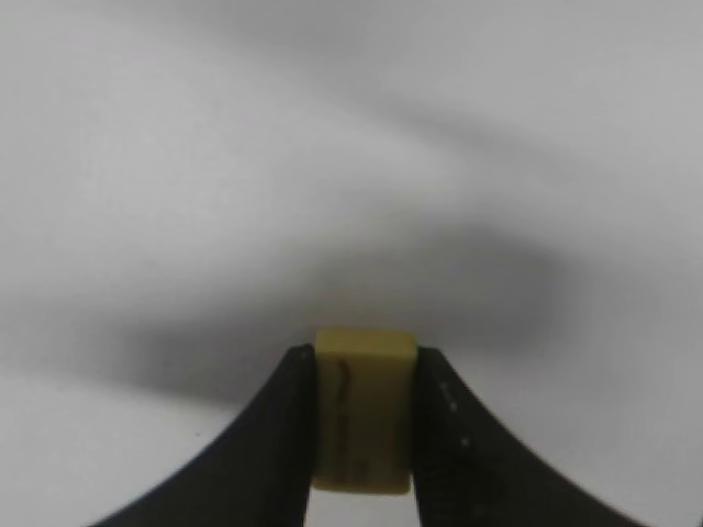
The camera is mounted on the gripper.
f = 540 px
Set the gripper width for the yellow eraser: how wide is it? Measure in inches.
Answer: 0.7 inches.
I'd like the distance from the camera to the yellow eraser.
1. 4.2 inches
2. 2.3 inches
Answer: 1
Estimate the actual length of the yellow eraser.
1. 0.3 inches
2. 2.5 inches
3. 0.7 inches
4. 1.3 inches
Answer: 4
